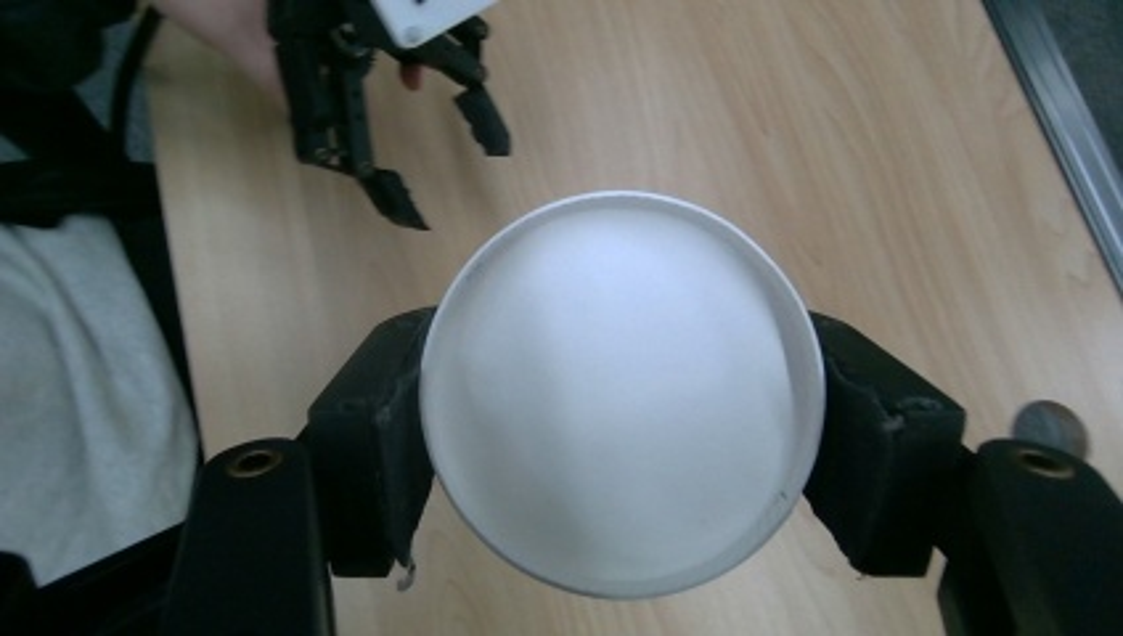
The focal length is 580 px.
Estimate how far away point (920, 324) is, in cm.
37.6
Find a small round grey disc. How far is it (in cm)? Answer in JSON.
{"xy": [1052, 427], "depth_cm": 36.6}
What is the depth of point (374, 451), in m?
0.069
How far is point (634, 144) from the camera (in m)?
0.395
